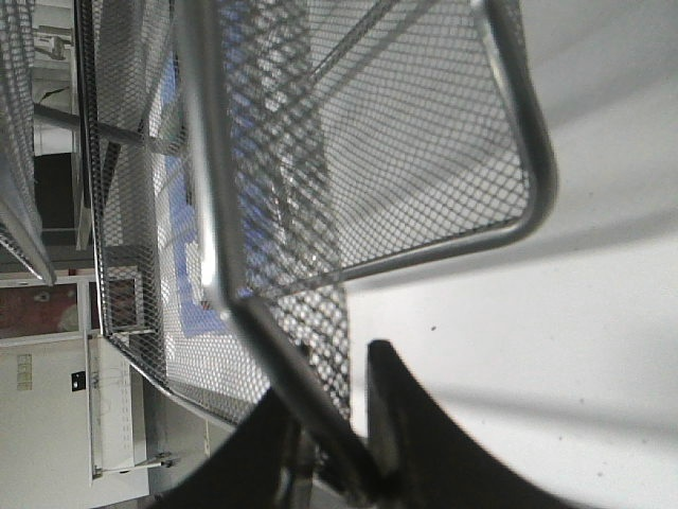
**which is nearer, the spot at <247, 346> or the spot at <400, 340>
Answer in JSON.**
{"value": "spot at <247, 346>"}

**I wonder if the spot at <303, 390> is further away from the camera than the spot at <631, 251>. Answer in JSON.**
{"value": false}

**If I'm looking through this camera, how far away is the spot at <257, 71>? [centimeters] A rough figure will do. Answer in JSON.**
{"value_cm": 8}

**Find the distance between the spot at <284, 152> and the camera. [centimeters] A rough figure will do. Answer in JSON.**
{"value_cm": 8}

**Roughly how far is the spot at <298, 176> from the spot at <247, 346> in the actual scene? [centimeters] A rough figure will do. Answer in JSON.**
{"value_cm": 3}

